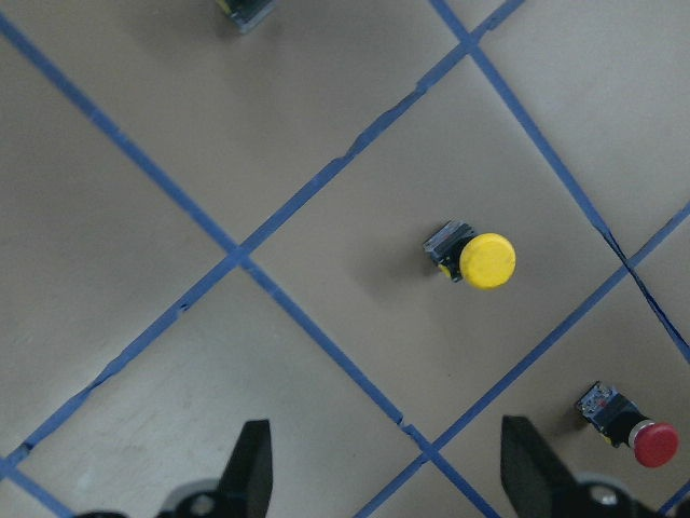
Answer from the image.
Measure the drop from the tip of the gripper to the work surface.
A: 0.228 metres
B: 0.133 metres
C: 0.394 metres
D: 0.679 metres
A

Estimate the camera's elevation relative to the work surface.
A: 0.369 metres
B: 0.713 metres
A

